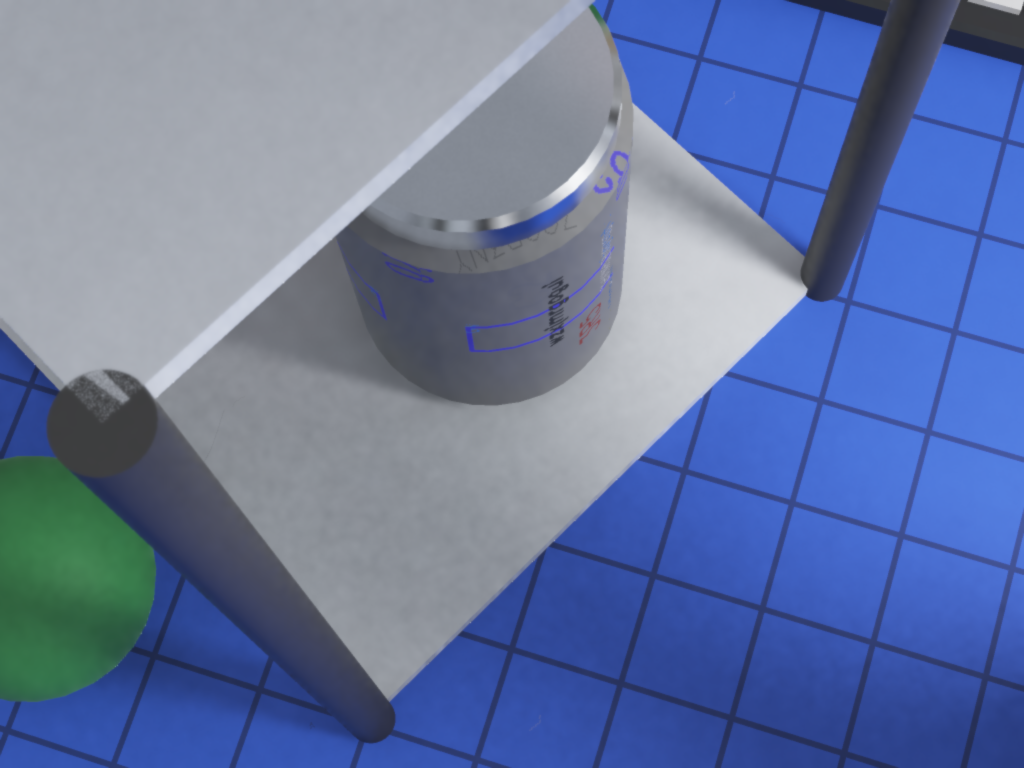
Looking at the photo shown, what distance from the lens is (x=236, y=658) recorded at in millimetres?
521

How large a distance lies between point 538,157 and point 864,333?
17.0 centimetres

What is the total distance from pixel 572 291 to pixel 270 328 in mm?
121

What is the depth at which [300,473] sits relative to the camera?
531mm

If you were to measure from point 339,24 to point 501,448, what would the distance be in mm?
303

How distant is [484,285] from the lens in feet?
1.418

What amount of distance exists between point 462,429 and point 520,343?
0.203 feet

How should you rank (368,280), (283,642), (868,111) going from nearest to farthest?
1. (283,642)
2. (868,111)
3. (368,280)

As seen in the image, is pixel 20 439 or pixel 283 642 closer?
pixel 283 642

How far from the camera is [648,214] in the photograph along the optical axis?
0.551 meters

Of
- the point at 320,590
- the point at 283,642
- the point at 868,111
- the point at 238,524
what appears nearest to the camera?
the point at 238,524

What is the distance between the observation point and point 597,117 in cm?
41.3

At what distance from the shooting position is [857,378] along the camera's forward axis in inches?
21.24

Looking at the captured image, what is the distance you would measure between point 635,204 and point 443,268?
0.141m

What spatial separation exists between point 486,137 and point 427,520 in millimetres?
149

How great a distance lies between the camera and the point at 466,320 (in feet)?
1.498

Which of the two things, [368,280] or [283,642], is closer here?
[283,642]

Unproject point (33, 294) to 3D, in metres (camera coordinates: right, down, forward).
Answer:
(-0.060, -0.011, 0.226)

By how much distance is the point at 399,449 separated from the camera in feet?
1.744

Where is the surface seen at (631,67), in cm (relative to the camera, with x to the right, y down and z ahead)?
(3.8, -10.0, 57.2)

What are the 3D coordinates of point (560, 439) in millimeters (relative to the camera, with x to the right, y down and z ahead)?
(14, 16, 531)

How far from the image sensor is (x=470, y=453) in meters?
0.531

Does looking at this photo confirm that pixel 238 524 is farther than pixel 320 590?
No
